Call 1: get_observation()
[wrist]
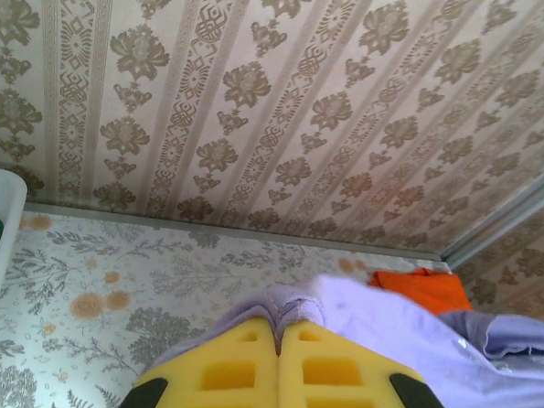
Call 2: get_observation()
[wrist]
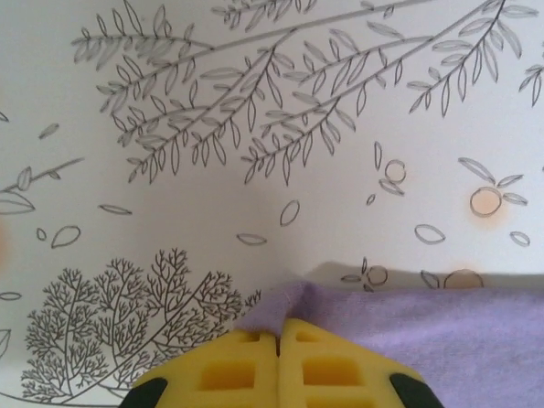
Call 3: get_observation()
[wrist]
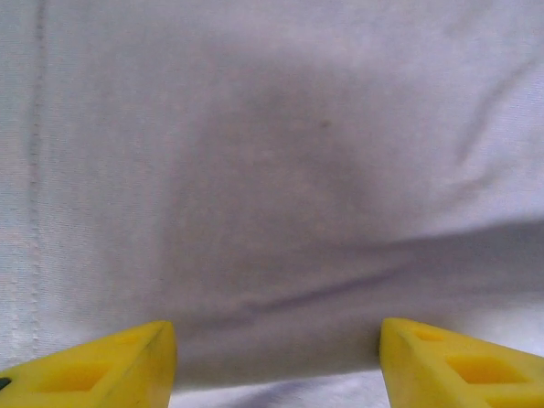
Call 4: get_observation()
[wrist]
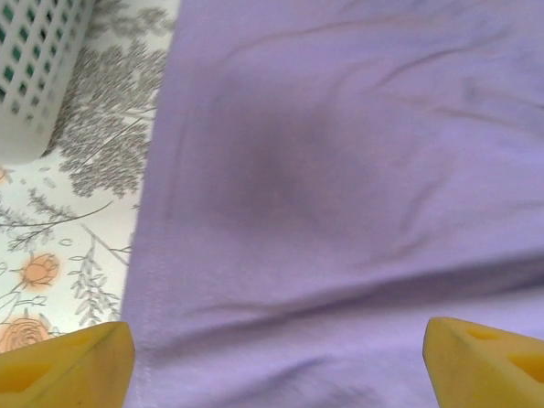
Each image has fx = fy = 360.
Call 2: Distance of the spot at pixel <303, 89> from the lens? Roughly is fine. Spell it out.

Nine centimetres

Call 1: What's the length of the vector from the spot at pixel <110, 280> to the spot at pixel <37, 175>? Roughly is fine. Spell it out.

Twenty centimetres

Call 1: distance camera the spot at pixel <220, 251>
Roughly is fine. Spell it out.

Sixty-six centimetres

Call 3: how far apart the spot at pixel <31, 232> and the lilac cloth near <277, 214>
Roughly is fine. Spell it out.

Eight centimetres

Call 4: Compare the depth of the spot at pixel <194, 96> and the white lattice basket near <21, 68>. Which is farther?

The spot at pixel <194, 96>

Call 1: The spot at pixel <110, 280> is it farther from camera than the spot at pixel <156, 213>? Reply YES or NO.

NO

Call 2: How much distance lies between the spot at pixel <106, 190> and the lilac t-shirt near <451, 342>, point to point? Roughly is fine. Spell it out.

Ten centimetres

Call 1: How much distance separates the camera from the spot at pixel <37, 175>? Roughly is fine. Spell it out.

Fifty-five centimetres

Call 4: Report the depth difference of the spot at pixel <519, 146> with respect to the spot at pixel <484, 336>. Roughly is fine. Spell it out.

Thirteen centimetres

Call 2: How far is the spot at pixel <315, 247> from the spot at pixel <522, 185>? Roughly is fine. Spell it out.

Six centimetres

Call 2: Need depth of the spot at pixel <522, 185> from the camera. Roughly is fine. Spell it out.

Ten centimetres

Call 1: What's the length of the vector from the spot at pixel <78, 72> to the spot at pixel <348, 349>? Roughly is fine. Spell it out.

Forty-nine centimetres

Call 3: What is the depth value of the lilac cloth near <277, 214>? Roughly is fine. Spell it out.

Eleven centimetres

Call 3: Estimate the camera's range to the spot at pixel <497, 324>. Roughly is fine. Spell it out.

Eleven centimetres

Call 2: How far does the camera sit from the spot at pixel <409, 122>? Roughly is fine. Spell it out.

Nine centimetres

